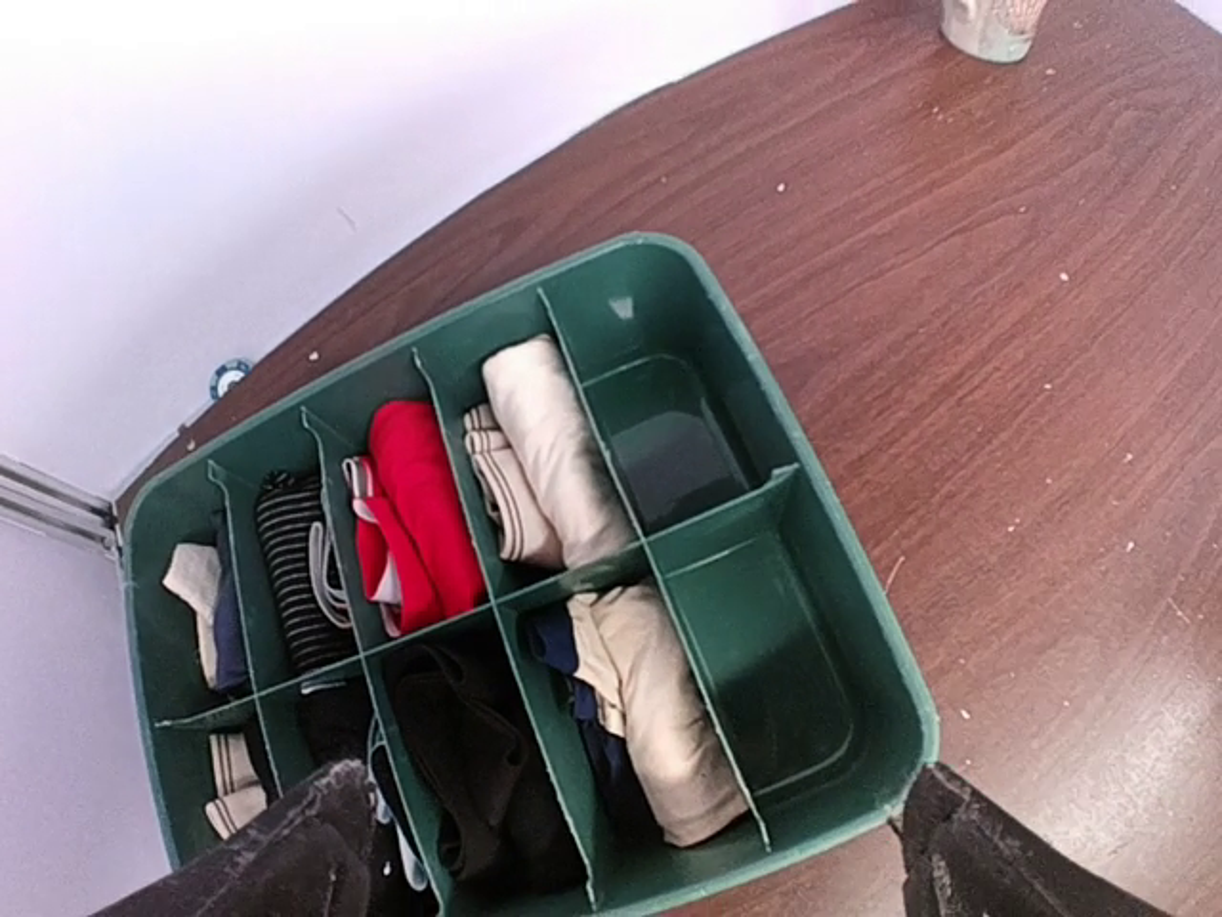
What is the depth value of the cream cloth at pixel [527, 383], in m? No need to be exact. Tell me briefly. Looking through the camera, the cream cloth at pixel [527, 383] is about 0.26 m away.
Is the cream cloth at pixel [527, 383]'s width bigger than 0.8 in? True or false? True
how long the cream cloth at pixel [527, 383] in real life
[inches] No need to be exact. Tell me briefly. Lengthwise, the cream cloth at pixel [527, 383] comes in at around 4 in.
